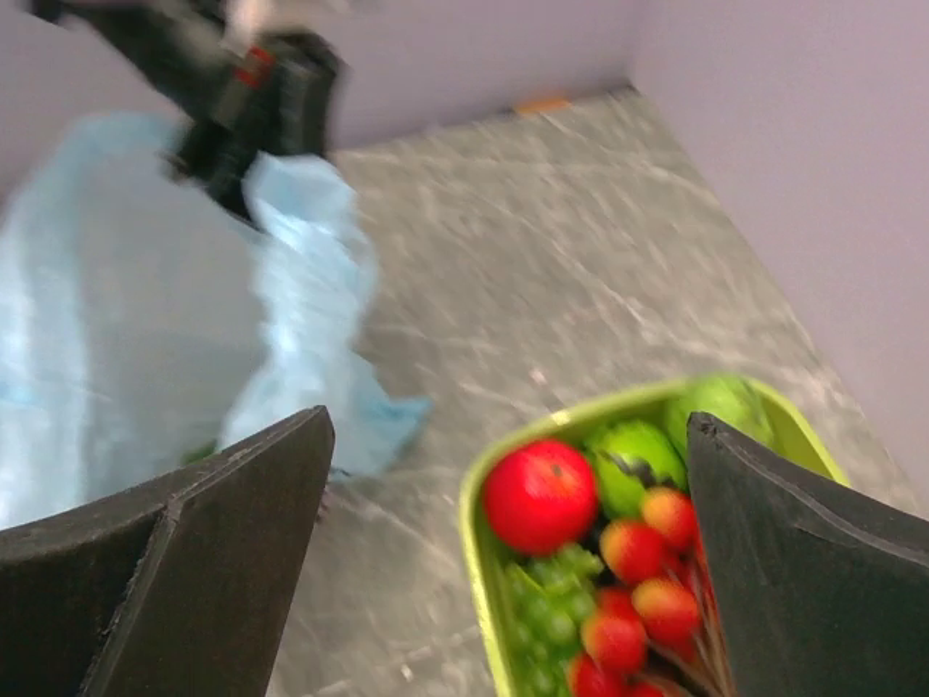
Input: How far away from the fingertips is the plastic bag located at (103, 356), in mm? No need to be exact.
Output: Approx. 304 mm.
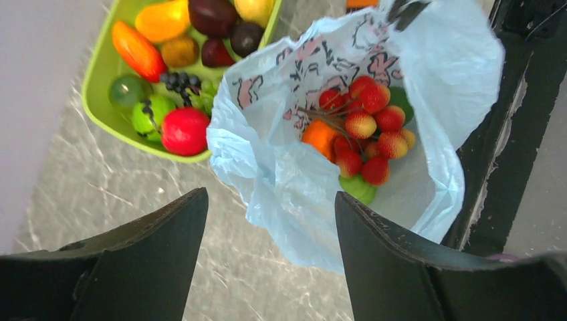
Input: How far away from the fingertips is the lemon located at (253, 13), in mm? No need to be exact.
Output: Approx. 411 mm.
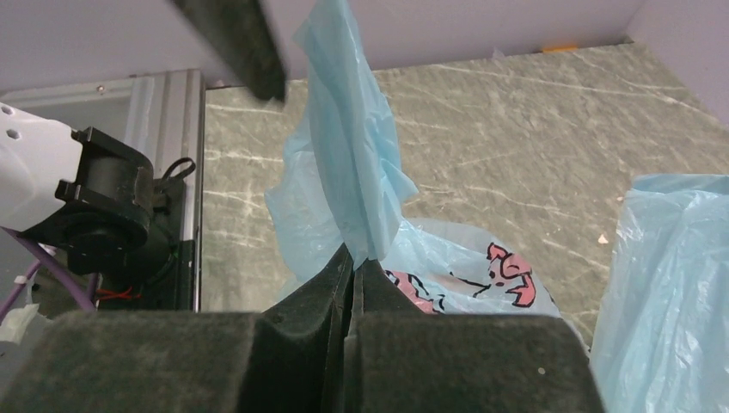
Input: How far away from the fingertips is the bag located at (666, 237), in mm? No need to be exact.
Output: Approx. 120 mm.
